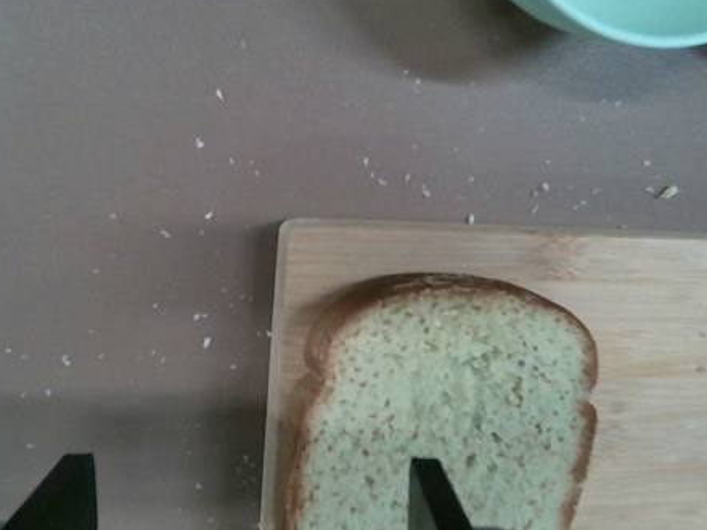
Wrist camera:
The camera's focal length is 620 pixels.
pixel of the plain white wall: Not in view.
